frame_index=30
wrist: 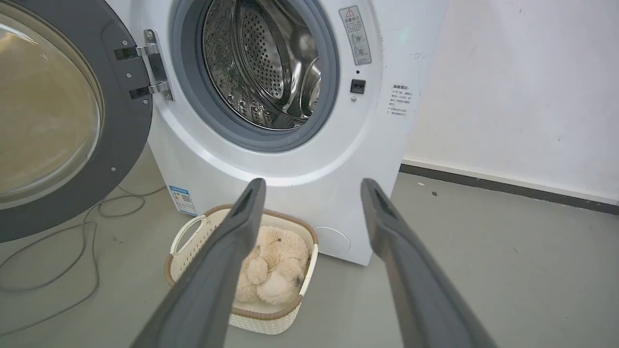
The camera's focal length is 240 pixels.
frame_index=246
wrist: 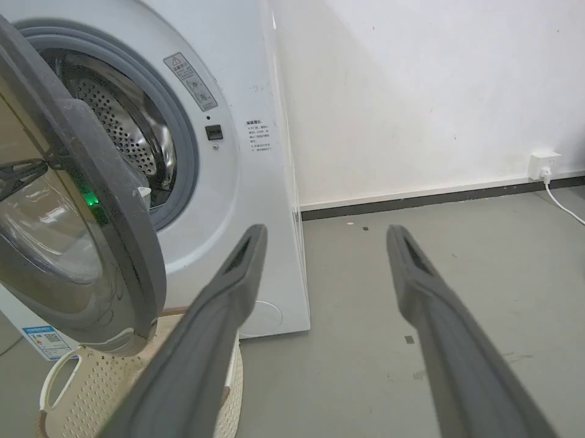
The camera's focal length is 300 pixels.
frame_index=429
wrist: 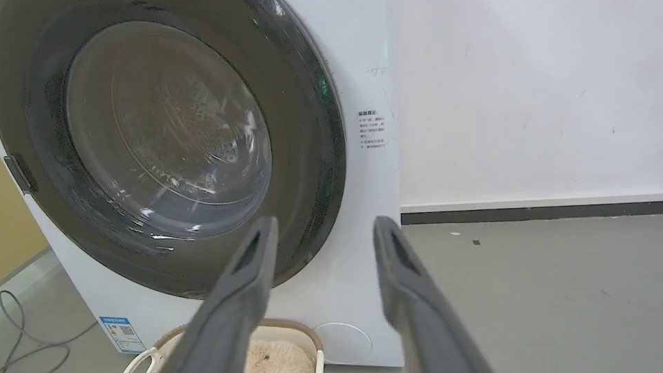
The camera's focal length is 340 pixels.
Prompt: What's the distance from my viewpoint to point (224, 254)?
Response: Roughly 50.7 centimetres.

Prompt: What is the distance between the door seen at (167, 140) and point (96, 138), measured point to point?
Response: Around 10.8 centimetres.

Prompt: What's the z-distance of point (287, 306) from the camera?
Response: Close to 56.7 centimetres.

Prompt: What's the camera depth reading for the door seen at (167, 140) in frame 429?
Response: Around 52.1 centimetres.

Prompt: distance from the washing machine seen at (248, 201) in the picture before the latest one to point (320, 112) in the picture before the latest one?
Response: Roughly 55.3 centimetres.

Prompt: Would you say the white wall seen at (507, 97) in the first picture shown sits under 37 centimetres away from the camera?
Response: no

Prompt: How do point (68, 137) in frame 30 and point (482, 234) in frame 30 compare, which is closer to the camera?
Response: Point (68, 137) in frame 30 is closer to the camera.

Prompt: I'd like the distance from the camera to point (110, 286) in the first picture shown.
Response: It's about 59.6 centimetres away.

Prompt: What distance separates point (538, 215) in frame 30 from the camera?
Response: It's about 83.5 centimetres away.

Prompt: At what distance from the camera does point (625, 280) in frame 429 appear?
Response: Close to 76.1 centimetres.

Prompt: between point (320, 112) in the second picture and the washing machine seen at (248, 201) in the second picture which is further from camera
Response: Point (320, 112) in the second picture, it's more distant.

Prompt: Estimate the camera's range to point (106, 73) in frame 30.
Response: Point (106, 73) in frame 30 sits about 41.0 centimetres away.

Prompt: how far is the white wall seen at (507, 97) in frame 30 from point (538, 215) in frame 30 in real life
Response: Around 46.0 centimetres, point to point.

